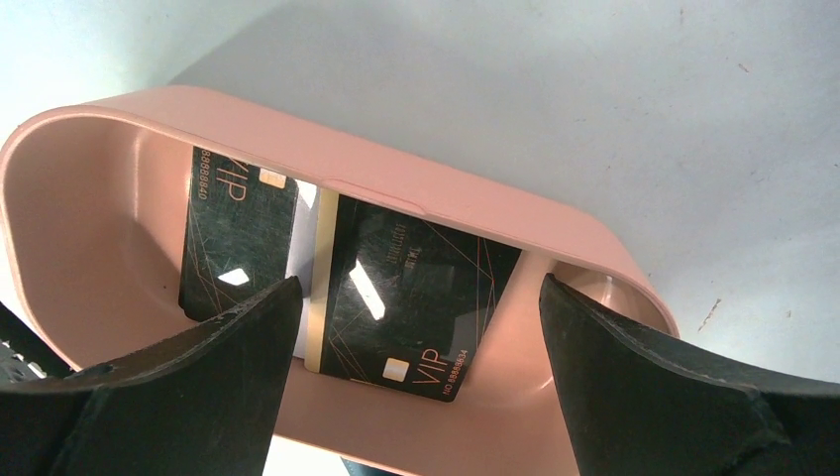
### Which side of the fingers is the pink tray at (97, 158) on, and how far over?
3.9 in to the left.

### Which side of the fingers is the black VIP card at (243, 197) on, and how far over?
2.3 in to the left.

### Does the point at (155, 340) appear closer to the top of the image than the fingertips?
No.

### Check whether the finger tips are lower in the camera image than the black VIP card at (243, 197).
Yes.

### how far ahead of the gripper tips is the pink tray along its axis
0.8 in.

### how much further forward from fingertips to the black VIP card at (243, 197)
0.7 in.

